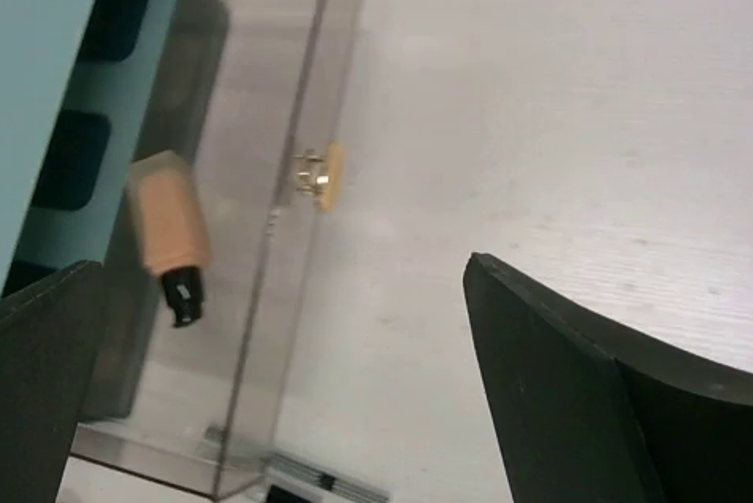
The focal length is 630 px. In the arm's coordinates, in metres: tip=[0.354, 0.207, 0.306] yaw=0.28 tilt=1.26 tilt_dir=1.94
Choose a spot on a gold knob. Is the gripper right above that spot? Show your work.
Gold knob: at (319, 173)
Where the gripper would land: (425, 372)
Offset right in the image ≈ -0.032 m
Offset up in the image ≈ 0.090 m
Image right, in the arm's axes = (cos(yaw), sin(yaw)) = (cos(0.28), sin(0.28)) = (0.961, 0.276)
Image up, in the arm's axes = (-sin(yaw), cos(yaw)) = (-0.276, 0.961)
Move = offset right · image right + offset up · image up = -0.032 · (0.961, 0.276) + 0.090 · (-0.276, 0.961) = (-0.056, 0.078) m
Goal = tip + move = (0.354, 0.207) + (-0.056, 0.078) = (0.298, 0.285) m
Distance to move = √((-0.056)² + 0.078²) = 0.096 m
Lined up (within 0.02 m)? 0.096 ≥ 0.02, so no
